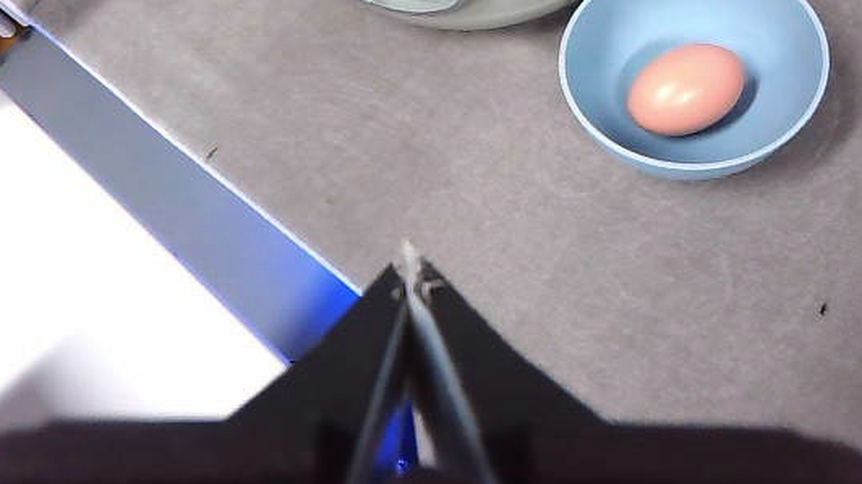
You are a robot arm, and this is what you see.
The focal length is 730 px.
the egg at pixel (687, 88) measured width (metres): 0.058
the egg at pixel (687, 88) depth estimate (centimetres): 36.0
